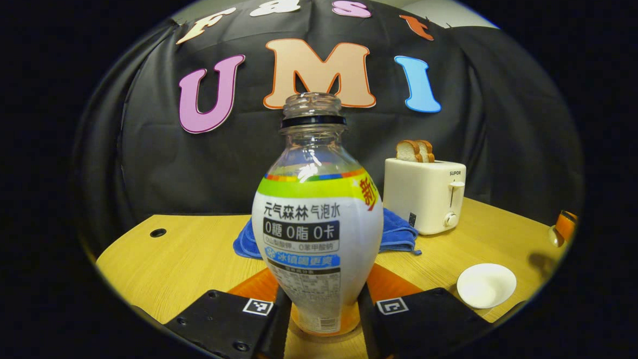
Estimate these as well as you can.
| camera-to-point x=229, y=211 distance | 23.1 in. |
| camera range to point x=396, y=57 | 20.8 in. |
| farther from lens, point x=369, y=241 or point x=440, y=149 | Point x=440, y=149. |
